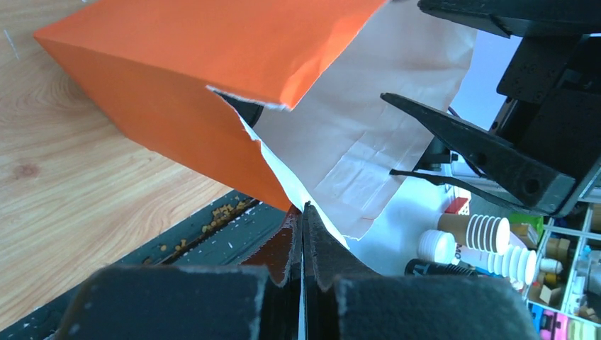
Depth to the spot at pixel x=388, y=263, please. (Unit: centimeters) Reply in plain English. From the lens, the spot at pixel x=388, y=263 is about 68.6 cm away.
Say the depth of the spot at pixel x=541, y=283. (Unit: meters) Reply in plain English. The spot at pixel x=541, y=283 appears at a camera distance of 3.953 m.
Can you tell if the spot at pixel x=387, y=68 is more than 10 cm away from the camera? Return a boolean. true
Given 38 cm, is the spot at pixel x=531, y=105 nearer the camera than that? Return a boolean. true
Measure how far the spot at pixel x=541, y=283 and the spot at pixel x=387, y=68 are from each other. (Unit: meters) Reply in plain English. The distance of the spot at pixel x=541, y=283 from the spot at pixel x=387, y=68 is about 5.023 m.
